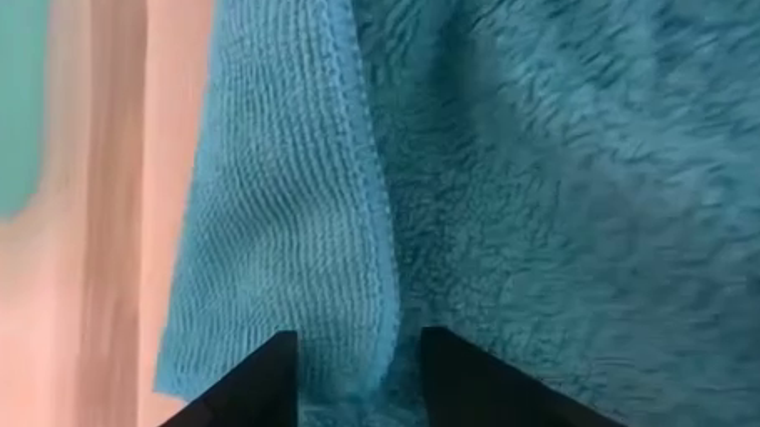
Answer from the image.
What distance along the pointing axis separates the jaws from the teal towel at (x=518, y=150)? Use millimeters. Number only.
7
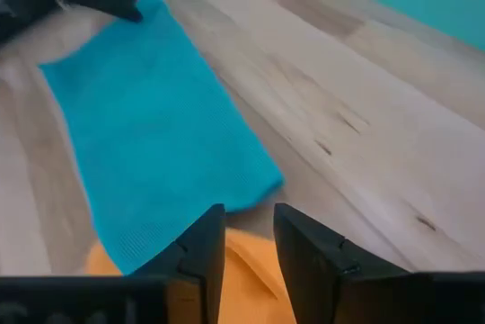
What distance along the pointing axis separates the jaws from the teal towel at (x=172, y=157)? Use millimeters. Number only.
128
